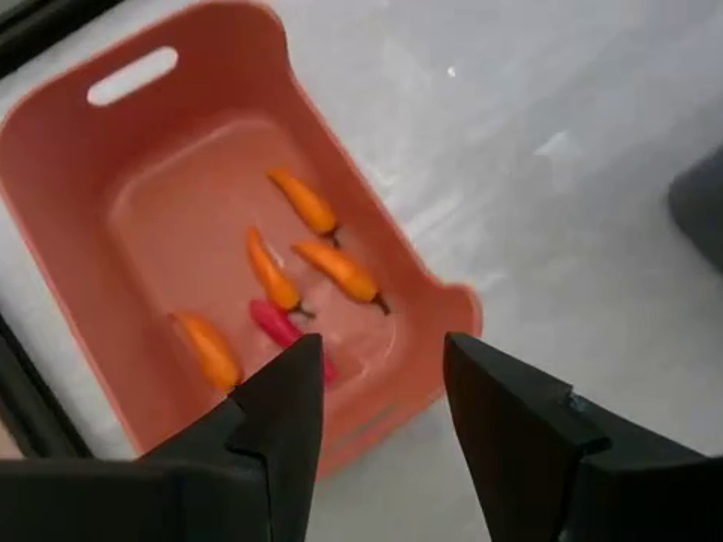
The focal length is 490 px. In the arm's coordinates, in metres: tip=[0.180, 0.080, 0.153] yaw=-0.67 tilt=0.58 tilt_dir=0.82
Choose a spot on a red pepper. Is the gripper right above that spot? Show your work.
Red pepper: at (268, 316)
Spot straight below the gripper: (339, 379)
Gap right in the image: about -0.038 m
Gap up in the image: about 0.034 m
Image right, in the arm's axes = (cos(yaw), sin(yaw)) = (cos(-0.67), sin(-0.67)) = (0.784, -0.621)
Image up, in the arm's axes = (-sin(yaw), cos(yaw)) = (0.621, 0.784)
Move = gap right * image right + gap up * image up = -0.038 * (0.784, -0.621) + 0.034 * (0.621, 0.784) = (-0.009, 0.050) m
Target = tip + move = (0.180, 0.080) + (-0.009, 0.050) = (0.171, 0.130) m
Length of the move = sqrt((-0.009)^2 + 0.050^2) = 0.051 m
Lined up (within 0.02 m)? 0.051 >= 0.02, so no
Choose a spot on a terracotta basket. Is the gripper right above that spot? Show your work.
Terracotta basket: at (139, 188)
Spot straight below the gripper: (339, 379)
Gap right in the image: about -0.117 m
Gap up in the image: about 0.109 m
Image right, in the arm's axes = (cos(yaw), sin(yaw)) = (cos(-0.67), sin(-0.67)) = (0.784, -0.621)
Image up, in the arm's axes = (-sin(yaw), cos(yaw)) = (0.621, 0.784)
Move = gap right * image right + gap up * image up = -0.117 * (0.784, -0.621) + 0.109 * (0.621, 0.784) = (-0.024, 0.158) m
Target = tip + move = (0.180, 0.080) + (-0.024, 0.158) = (0.156, 0.238) m
Length of the move = sqrt((-0.024)^2 + 0.158^2) = 0.160 m
Lined up (within 0.02 m)? 0.160 >= 0.02, so no
